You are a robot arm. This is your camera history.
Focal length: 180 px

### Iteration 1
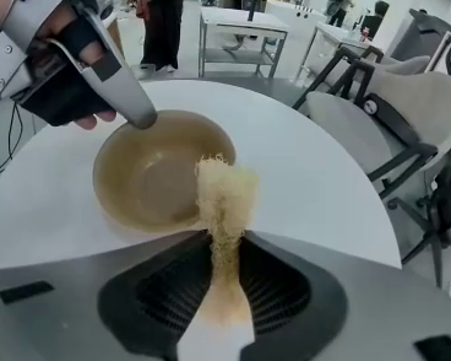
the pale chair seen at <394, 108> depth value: 60 centimeters
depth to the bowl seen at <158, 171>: 18 centimeters
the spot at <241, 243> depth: 11 centimeters

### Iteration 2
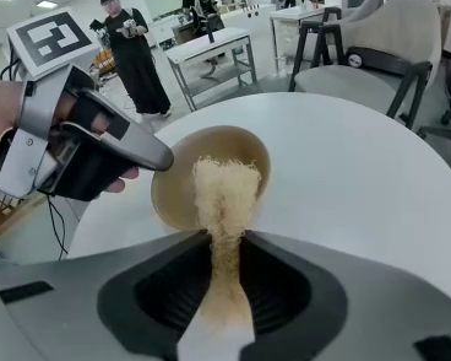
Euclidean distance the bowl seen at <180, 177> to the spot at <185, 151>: 3 centimeters
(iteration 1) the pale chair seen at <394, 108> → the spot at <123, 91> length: 99 centimeters
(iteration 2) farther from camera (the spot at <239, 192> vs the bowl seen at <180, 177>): the bowl seen at <180, 177>
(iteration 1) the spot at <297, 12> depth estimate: 265 centimeters
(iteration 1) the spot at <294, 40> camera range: 260 centimeters
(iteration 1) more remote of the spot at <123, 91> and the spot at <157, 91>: the spot at <157, 91>
